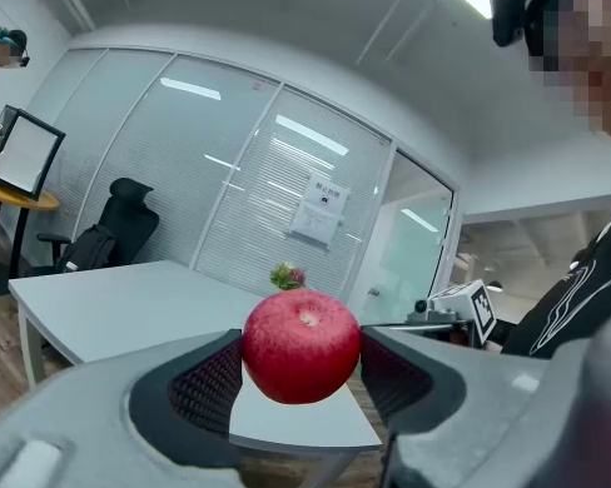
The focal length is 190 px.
Can you tell how much farther the camera is from the spot at (170, 277) than from the apple at (299, 348)? I need it in cm. Answer in JSON.
Answer:
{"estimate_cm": 80.8}
Find the distance between the spot at (213, 132) and the camera. I need it in cm. Answer in JSON.
Answer:
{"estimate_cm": 121.8}
Please estimate how far the spot at (391, 229) lies from the spot at (213, 132). I need it in cm. Answer in JSON.
Answer:
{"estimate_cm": 172.9}
From the camera's point of view, which is nearer: the spot at (162, 178) or the spot at (391, 229)? Answer in JSON.
Answer:
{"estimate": "spot at (162, 178)"}
